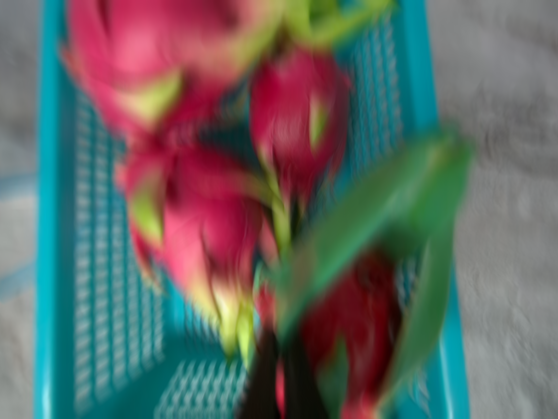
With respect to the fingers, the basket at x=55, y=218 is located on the left.
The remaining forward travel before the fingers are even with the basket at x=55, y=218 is 0.075 metres.
